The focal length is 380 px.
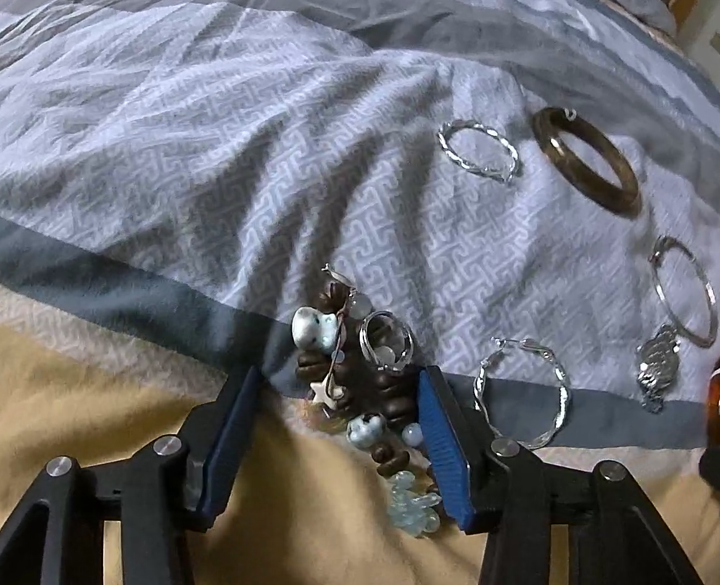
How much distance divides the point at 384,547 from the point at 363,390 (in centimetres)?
4.5

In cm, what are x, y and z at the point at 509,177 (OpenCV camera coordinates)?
(6.7, -5.0, 15.4)

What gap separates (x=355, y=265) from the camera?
0.117 meters

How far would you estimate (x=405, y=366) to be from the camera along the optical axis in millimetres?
108

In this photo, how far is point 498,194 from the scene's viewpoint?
147 mm

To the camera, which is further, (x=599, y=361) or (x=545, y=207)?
(x=545, y=207)

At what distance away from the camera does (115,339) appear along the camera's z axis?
9.0 cm

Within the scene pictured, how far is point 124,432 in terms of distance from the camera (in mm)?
81

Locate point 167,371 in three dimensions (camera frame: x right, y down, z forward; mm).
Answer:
(-50, 22, 90)

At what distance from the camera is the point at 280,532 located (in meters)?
0.079

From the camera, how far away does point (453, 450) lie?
0.258ft

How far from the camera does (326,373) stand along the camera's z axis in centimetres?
10.2

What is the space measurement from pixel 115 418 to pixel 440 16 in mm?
311

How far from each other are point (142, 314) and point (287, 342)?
0.139 ft

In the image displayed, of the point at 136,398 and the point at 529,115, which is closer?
the point at 136,398

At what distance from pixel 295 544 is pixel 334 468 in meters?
0.023

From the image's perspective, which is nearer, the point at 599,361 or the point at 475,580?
the point at 475,580
